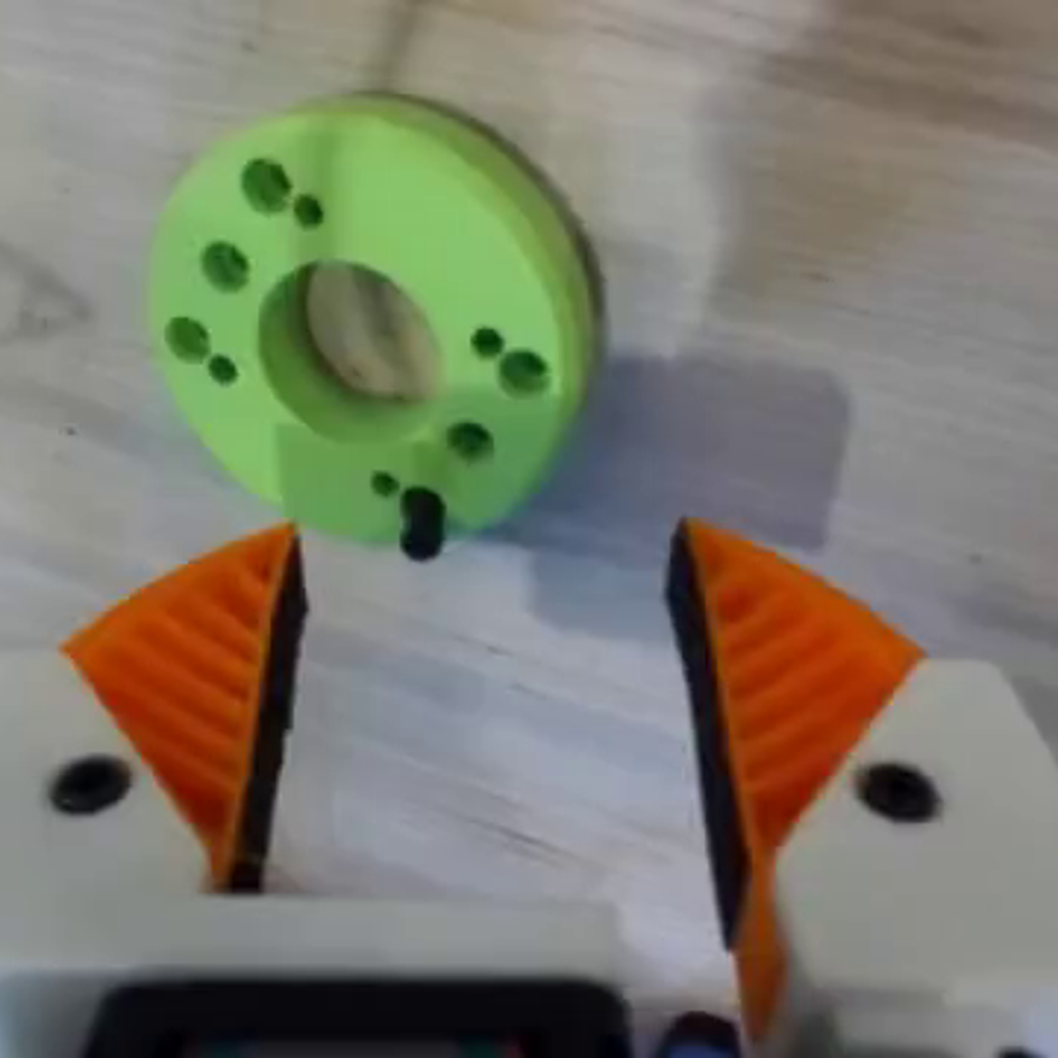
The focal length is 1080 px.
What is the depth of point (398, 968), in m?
0.114
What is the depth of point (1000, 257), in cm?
18.5
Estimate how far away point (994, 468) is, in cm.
20.4
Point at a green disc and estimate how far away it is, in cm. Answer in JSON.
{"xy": [365, 180], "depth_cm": 18.9}
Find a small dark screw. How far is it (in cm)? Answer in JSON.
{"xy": [89, 783], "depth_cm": 14.8}
